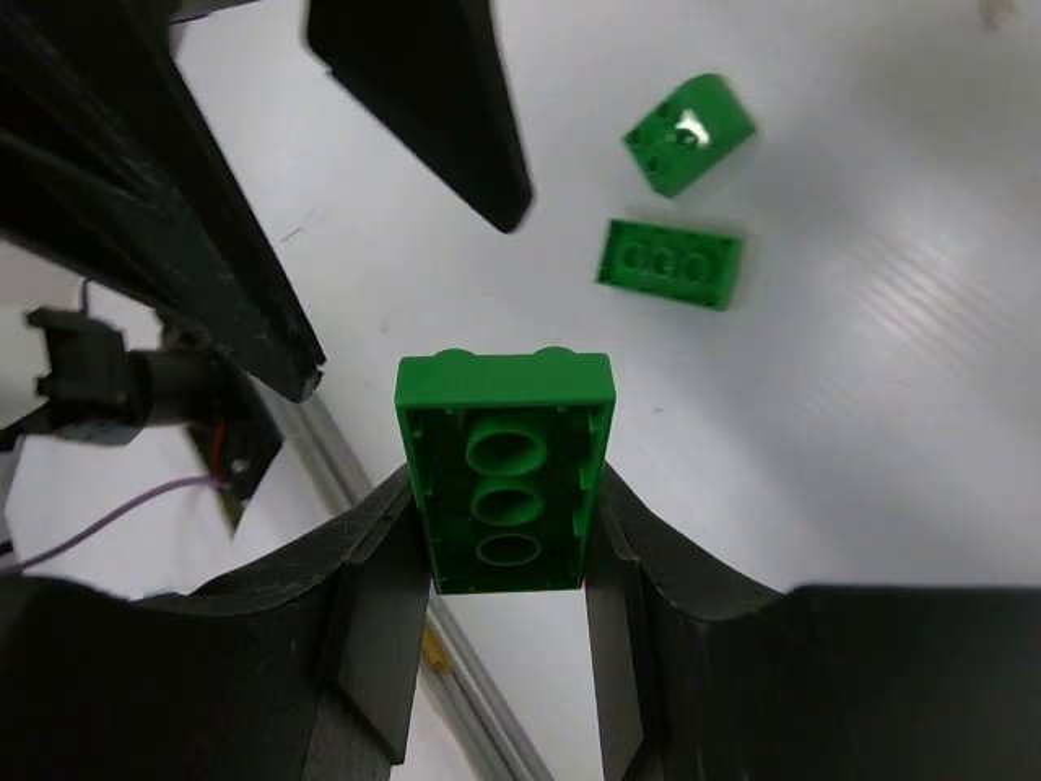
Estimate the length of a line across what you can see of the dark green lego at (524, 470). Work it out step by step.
Actual size ~ 3.1 cm
Endpoints: (410, 472), (602, 469)
Size in pixels = sqrt((602 - 410)**2 + (472 - 469)**2) = 192 px
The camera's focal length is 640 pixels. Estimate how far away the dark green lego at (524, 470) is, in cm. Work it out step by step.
Depth = focal length * actual size / size in pixels = 640 * 3.1 / 192 = 10.3 cm
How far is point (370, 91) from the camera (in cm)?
15.9
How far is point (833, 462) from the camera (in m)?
0.255
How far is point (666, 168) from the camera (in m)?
0.275
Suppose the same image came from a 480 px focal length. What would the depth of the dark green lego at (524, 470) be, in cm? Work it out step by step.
Depth = focal length * actual size / size in pixels = 480 * 3.1 / 192 = 7.8 cm
